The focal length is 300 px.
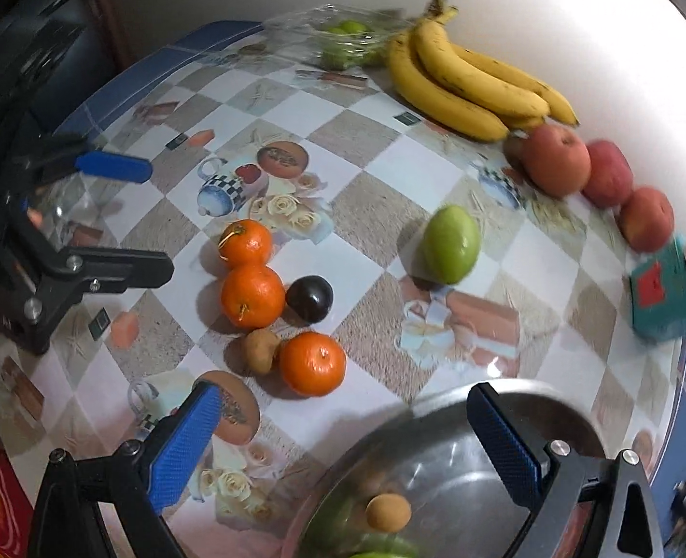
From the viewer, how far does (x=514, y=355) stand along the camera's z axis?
6.96 inches

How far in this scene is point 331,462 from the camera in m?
0.154

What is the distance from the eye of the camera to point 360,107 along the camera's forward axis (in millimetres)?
271

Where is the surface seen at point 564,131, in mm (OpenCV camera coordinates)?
(209, -146, 198)

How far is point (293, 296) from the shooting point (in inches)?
6.85

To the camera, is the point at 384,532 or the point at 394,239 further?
the point at 394,239

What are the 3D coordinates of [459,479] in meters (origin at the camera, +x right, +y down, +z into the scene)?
(0.075, 0.126, 0.146)

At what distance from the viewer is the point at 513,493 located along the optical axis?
6.1cm

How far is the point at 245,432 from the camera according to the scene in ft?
0.525

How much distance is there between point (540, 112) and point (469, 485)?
1.056 feet

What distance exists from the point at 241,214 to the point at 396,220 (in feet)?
0.393

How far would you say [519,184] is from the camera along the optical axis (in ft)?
0.775

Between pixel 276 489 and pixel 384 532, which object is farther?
pixel 276 489

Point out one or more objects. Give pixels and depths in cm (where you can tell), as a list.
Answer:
- steel bowl (445, 457): 15.3 cm
- dark plum (309, 298): 17.1 cm
- small brown fruit (260, 349): 16.0 cm
- teal box (663, 293)

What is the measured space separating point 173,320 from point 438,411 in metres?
0.184

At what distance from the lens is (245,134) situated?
0.260 m

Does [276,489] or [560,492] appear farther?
[276,489]

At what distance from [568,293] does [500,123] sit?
17.1 cm
